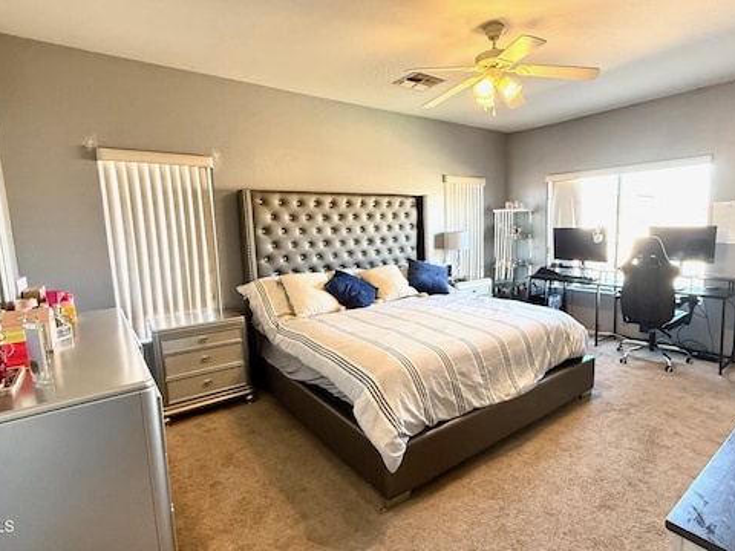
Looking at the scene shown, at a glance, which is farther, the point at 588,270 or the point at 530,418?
the point at 588,270

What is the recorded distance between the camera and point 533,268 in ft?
17.0

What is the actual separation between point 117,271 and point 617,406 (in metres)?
3.80

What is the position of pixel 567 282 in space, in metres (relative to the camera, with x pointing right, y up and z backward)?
(2.29, -0.08, -4.36)

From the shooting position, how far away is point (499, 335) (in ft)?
7.93

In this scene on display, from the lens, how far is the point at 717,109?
331 centimetres

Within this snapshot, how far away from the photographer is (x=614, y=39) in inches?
98.1

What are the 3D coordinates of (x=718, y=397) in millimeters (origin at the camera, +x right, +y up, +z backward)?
(2687, -930, -2795)

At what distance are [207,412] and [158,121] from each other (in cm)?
220

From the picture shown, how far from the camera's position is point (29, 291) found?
90.7 inches

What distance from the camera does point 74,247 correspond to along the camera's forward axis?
10.0 ft

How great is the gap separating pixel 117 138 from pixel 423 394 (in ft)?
9.20

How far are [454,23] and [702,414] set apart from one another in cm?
308

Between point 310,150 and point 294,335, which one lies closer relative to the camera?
point 294,335

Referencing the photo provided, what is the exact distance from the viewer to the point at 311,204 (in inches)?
149

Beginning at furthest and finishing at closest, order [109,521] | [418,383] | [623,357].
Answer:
[623,357]
[418,383]
[109,521]

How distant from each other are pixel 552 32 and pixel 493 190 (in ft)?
9.50

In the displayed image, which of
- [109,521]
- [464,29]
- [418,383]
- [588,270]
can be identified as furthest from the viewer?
[588,270]

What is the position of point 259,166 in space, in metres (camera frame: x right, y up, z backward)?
(-0.91, 0.95, -3.64)

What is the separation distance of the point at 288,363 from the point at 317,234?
1377 millimetres

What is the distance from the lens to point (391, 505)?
1.96 metres

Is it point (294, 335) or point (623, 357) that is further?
point (623, 357)

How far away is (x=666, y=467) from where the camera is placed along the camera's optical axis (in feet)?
6.78
